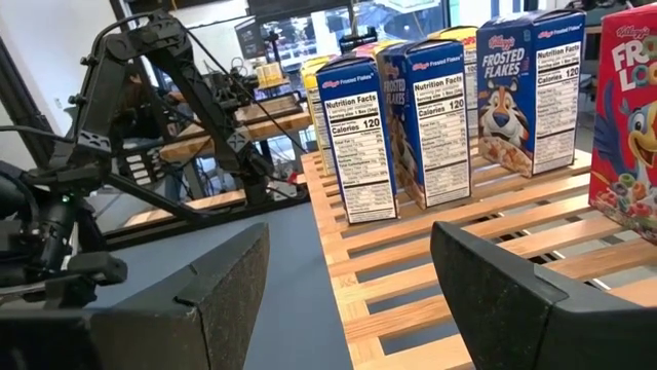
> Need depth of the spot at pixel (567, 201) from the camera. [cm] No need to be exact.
Roughly 23 cm.
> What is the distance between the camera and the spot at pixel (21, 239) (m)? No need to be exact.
It's 0.34 m away.
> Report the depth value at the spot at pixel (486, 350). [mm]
It's roughly 79 mm from the lens.
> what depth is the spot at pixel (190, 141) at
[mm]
Roughly 1684 mm from the viewpoint.
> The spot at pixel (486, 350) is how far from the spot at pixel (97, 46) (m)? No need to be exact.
Close to 0.58 m.
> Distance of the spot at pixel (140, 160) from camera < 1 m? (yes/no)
no
